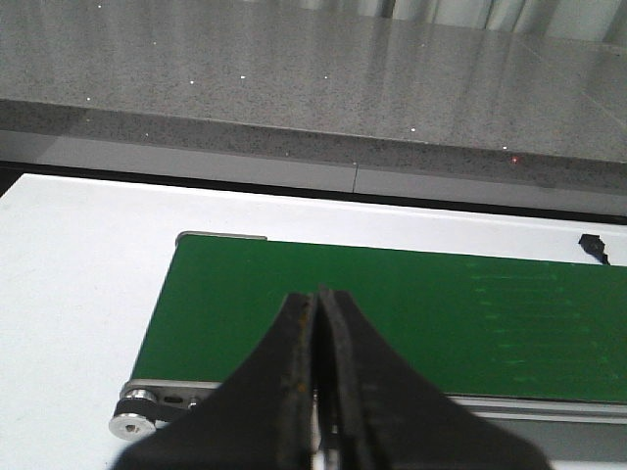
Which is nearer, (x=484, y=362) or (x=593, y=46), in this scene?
(x=484, y=362)

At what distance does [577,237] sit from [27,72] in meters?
0.728

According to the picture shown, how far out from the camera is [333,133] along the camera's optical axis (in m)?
0.568

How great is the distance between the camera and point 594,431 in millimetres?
352

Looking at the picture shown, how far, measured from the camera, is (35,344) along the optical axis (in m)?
0.398

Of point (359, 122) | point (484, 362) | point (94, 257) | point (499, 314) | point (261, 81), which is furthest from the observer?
point (261, 81)

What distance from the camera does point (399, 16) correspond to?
1.103 metres

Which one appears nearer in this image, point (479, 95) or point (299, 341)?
point (299, 341)

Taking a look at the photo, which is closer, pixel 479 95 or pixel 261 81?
pixel 261 81

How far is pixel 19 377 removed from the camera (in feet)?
1.222

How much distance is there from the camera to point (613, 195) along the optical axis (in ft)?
2.054

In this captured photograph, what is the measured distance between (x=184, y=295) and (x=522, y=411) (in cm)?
25.4

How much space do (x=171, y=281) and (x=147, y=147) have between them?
10.30 inches

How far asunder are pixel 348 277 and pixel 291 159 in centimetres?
23.0

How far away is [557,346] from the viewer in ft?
1.196

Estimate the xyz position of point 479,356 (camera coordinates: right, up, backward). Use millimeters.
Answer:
(119, -103, -348)

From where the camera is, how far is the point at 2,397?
358 mm

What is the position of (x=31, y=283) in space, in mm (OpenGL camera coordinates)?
(-263, -65, -451)

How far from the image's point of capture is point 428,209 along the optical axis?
63.1 cm

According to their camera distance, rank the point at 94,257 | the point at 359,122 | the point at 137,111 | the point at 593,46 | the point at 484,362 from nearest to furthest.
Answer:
the point at 484,362 → the point at 94,257 → the point at 137,111 → the point at 359,122 → the point at 593,46

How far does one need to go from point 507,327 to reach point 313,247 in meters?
0.171

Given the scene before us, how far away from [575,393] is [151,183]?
0.506 m

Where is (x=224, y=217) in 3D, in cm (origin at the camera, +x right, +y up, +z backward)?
(-10.6, -0.5, -56.9)
